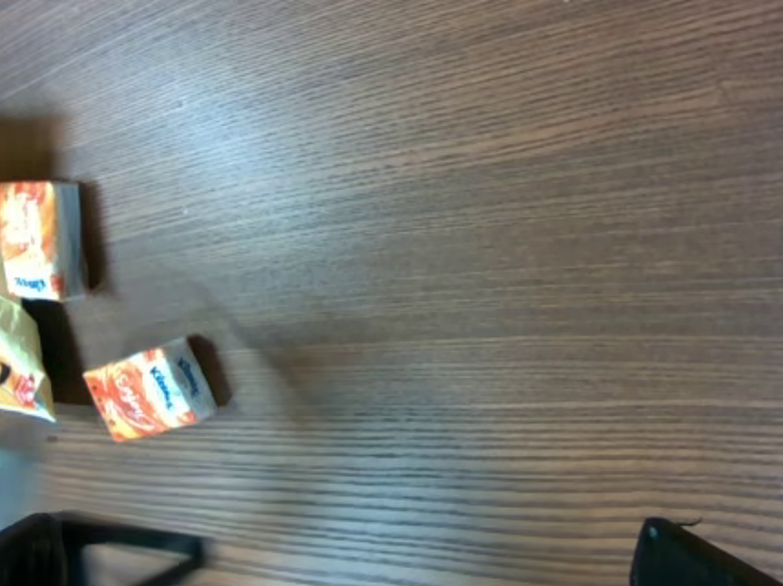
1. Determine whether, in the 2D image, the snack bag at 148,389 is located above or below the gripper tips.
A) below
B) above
B
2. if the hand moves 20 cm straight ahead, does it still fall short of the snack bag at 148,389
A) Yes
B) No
A
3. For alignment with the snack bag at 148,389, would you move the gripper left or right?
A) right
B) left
B
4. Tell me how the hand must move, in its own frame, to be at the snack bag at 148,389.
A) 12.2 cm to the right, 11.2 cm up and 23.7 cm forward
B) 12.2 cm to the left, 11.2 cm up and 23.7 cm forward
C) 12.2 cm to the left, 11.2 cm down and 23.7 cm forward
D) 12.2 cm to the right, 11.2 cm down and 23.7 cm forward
C
